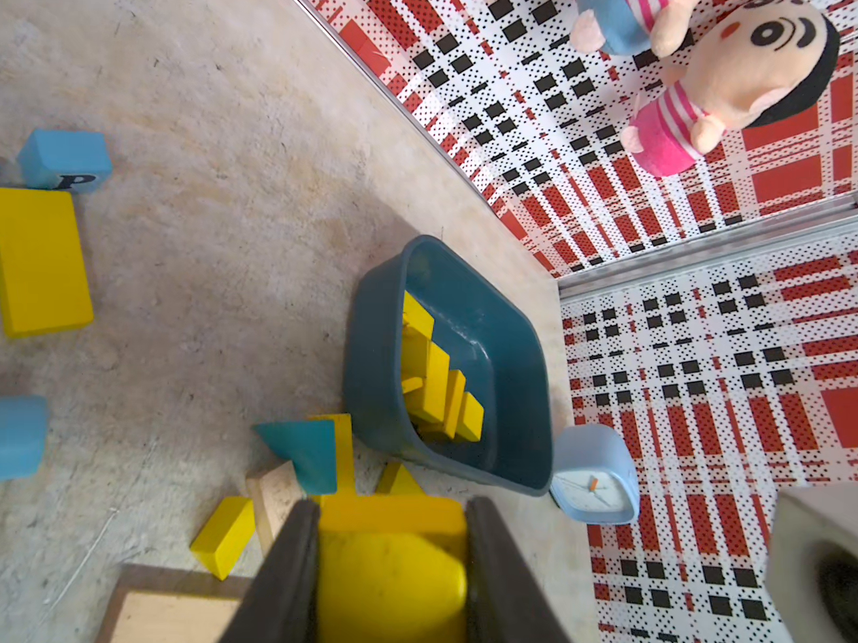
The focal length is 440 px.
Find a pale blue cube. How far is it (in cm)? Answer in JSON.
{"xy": [63, 158], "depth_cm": 20.0}
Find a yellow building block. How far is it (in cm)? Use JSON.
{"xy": [36, 249], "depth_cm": 19.5}
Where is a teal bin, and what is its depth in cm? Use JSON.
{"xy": [485, 333], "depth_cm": 48.6}
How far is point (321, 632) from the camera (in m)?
0.077
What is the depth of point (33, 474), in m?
0.186
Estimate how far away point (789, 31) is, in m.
0.364
